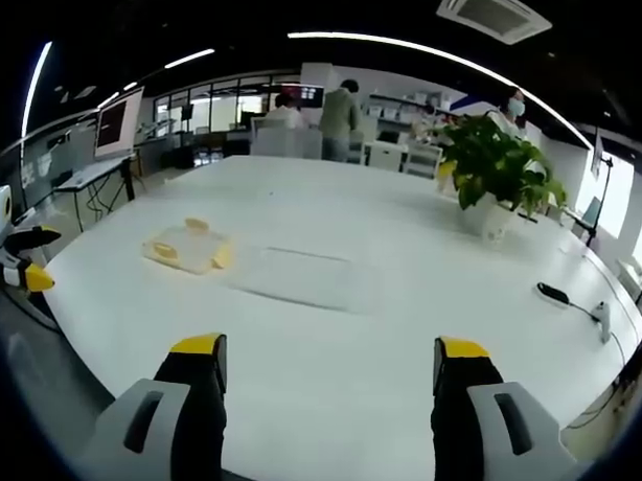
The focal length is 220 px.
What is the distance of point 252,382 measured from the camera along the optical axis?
0.574 feet

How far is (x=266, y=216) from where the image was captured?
1.581 feet

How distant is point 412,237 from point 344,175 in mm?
512

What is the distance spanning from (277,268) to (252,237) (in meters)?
0.104

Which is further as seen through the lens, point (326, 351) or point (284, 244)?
point (284, 244)

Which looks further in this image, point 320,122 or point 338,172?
point 320,122

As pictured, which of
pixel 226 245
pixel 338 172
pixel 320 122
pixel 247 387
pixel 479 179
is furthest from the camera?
pixel 320 122

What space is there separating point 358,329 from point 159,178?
4.842 meters

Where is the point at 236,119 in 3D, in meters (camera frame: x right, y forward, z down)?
(-2.240, 4.957, -3.208)

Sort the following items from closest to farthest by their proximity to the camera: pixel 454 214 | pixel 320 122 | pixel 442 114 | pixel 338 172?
pixel 454 214, pixel 338 172, pixel 320 122, pixel 442 114

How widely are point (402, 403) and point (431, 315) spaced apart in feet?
0.453

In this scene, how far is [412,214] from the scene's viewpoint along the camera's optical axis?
22.41 inches

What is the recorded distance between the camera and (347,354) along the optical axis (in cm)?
21.3

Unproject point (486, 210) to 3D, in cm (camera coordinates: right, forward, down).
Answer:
(40.9, 43.3, -7.5)

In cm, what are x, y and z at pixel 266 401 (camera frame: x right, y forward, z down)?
(-5.1, 16.0, 14.7)

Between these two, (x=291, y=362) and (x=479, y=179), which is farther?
(x=479, y=179)

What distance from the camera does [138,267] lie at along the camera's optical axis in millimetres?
287

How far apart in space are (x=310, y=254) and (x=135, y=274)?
12.23 inches

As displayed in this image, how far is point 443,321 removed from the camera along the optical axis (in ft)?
0.835

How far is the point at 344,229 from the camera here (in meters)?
0.459

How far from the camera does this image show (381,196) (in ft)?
2.237

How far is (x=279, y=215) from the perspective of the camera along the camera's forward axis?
0.492 m

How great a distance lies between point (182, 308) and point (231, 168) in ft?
2.613
